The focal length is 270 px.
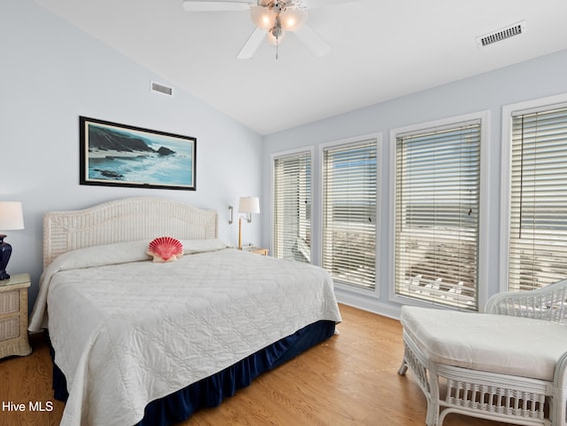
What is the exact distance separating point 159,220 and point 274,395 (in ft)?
8.22

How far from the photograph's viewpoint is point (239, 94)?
12.1ft

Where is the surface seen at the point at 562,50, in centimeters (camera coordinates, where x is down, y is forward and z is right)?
(-133, 225, 229)

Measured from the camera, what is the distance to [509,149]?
2.49 meters

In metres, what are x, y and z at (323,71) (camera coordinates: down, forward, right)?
(-1.53, 2.95, 0.43)

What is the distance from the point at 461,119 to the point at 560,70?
28.6 inches

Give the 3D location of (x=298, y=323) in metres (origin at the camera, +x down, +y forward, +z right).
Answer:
(0.93, 2.29, 0.12)

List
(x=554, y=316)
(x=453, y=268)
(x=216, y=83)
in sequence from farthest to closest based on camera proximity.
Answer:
(x=216, y=83), (x=453, y=268), (x=554, y=316)

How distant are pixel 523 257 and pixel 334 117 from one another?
104 inches

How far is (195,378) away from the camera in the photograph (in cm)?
160

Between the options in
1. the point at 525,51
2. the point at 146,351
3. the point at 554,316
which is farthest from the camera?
the point at 525,51

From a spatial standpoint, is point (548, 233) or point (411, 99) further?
point (411, 99)

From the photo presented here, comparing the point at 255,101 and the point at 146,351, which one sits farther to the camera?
the point at 255,101

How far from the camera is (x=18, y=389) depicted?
73.6 inches

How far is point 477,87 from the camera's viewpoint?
2.65m

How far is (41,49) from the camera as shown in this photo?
2.71m

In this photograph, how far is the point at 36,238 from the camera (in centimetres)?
270

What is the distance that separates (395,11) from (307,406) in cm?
293

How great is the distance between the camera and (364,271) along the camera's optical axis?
3525 mm

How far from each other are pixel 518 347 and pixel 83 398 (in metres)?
2.25

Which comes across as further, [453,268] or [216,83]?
[216,83]

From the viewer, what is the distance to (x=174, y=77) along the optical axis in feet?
11.6

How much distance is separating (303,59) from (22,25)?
2.77 m
